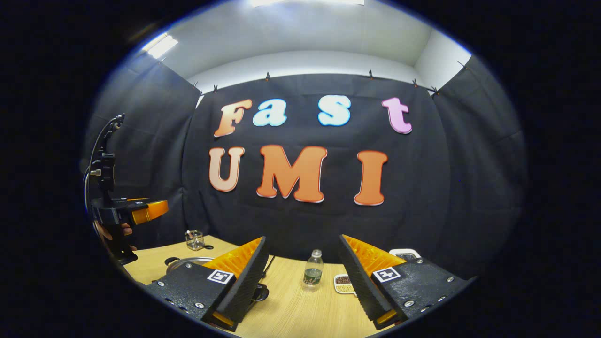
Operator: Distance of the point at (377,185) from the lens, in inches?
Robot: It's 26.1 in away.
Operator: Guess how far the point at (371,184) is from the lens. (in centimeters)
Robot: 66.9 cm.
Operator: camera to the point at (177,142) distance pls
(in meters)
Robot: I'd estimate 0.901 m.
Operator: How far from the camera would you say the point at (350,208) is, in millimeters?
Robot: That's 688 mm.
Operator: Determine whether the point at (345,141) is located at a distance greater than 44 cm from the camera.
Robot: yes
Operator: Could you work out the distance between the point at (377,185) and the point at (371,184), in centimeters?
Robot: Approximately 3.1 cm.
